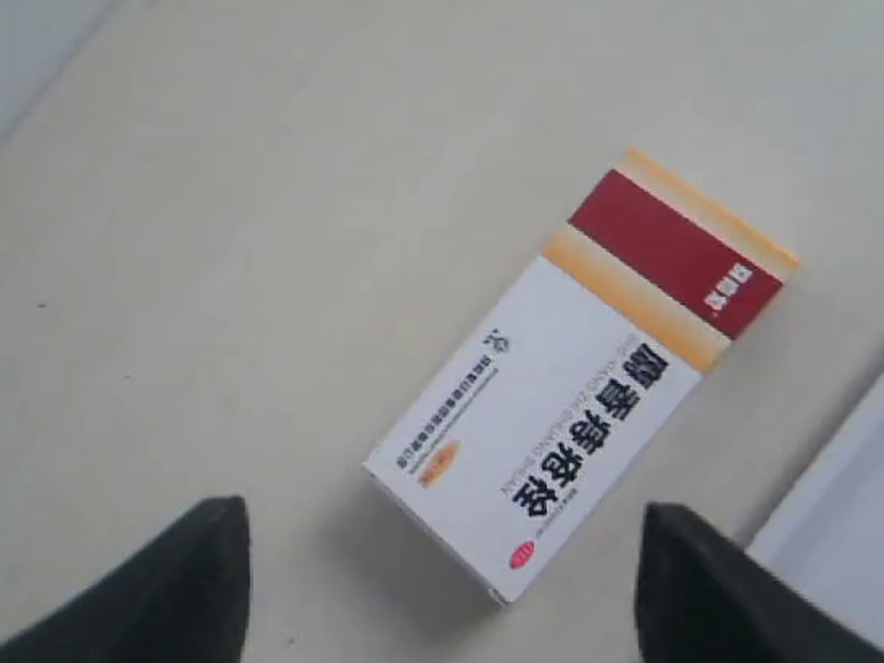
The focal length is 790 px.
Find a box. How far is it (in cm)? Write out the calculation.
Location: (576, 384)
Edges: (434, 535), (717, 203)
Span in the image = √((717 − 434)² + (535 − 203)²) = 436 px
Real span ≈ 12.3 cm
Depth = focal length × real span / span in the image = 790 × 12.3 / 436 = 22.3 cm
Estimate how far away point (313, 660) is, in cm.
26.3
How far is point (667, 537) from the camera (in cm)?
10.6
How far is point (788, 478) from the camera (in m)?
0.23
